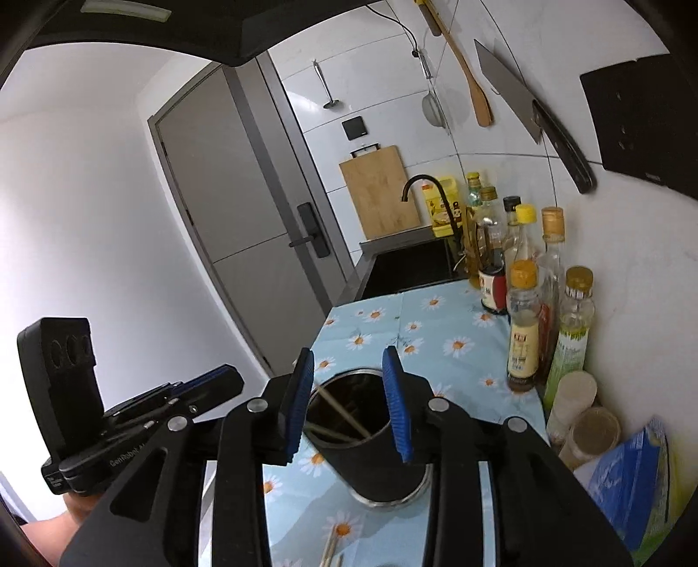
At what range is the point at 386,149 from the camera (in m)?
0.988

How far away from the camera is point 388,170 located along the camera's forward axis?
3.372 feet

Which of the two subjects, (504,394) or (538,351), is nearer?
(538,351)

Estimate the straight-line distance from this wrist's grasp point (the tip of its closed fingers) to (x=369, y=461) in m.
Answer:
0.140

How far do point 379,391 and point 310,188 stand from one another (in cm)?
108.6

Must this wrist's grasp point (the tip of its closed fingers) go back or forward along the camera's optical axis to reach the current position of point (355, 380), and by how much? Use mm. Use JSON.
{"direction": "forward", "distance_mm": 156}

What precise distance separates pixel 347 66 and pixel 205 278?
4.792 feet

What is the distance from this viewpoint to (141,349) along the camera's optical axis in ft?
3.530

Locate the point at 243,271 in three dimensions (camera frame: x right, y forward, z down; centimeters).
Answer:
(-60.2, 149.6, -10.8)

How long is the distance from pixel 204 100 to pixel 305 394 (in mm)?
1604

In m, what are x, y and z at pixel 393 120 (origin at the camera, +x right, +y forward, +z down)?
(0.196, 0.930, -0.692)

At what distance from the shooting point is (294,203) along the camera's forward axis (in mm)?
1230

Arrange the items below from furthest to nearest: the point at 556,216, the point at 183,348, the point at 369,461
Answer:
the point at 183,348 → the point at 556,216 → the point at 369,461

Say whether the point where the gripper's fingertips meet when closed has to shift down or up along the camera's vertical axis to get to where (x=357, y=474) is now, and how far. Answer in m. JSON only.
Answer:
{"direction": "down", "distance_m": 0.144}

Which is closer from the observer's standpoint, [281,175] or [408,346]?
[408,346]

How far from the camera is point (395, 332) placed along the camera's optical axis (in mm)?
598

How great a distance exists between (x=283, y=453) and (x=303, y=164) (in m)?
1.234

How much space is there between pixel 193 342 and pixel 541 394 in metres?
1.648

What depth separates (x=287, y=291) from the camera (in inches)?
58.61

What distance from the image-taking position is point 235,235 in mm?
1391

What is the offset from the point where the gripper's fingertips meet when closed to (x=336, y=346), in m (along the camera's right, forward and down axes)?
(-0.025, 0.503, 0.099)

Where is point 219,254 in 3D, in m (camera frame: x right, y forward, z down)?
(-0.759, 1.477, -0.210)

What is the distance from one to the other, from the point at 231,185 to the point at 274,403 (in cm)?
143.1

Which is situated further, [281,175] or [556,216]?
[281,175]

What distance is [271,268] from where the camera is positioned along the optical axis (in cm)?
144.1

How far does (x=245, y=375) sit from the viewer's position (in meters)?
1.747

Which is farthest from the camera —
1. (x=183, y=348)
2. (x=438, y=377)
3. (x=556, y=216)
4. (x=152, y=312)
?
(x=183, y=348)
